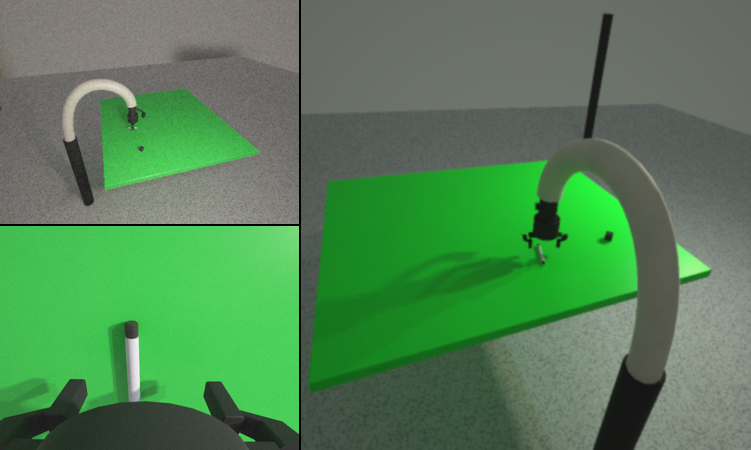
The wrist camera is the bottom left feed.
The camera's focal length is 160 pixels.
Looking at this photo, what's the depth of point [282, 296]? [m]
Looks like 0.110 m.
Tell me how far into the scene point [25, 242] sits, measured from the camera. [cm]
I'd estimate 9.6 cm.
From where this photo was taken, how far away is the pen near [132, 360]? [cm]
About 11.6 cm from the camera.
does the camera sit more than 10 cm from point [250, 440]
Yes
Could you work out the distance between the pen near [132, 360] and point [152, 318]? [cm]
Best guess: 3.2 cm.
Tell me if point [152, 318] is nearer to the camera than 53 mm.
No
